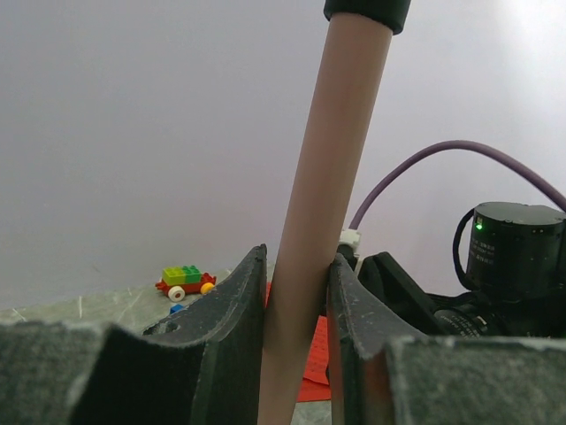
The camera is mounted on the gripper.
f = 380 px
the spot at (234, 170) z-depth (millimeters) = 812
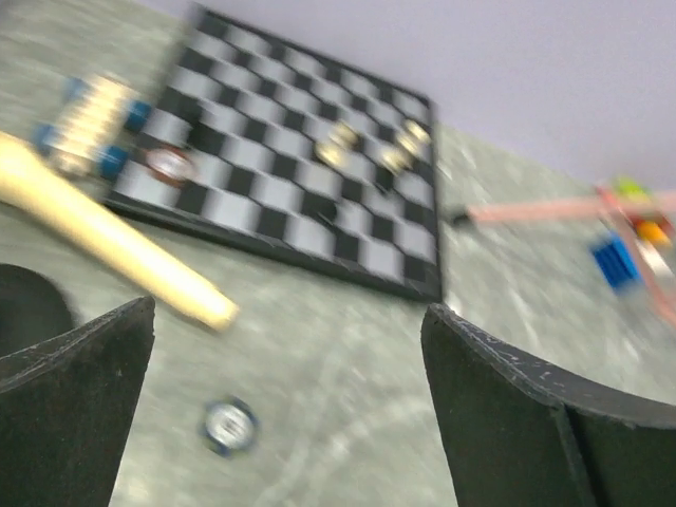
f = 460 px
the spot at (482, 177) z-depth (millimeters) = 600
